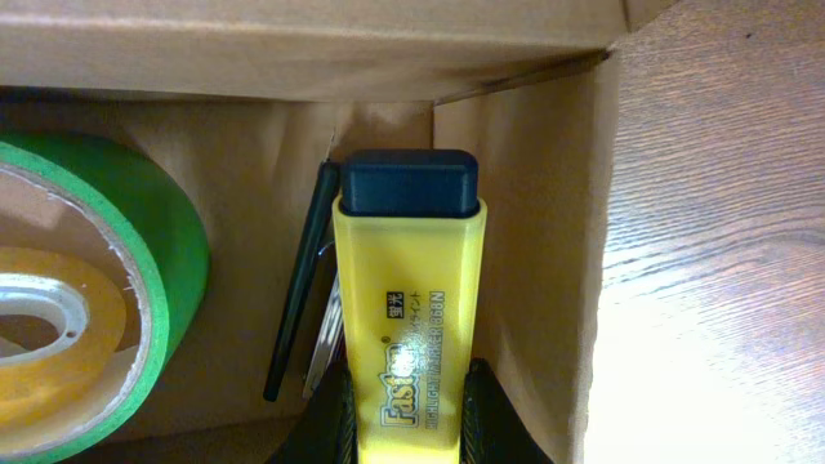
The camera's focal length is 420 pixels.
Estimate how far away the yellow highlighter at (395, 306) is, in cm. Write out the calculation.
True size: about 2.4 cm
Opposite edges: (343, 306), (475, 306)
Size in the image = 475 - 343 = 132 px
Depth = focal length * true size / size in the image = 420 * 2.4 / 132 = 7.6 cm
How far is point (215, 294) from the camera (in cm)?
16.0
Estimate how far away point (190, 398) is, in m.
0.17
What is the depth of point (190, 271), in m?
0.14
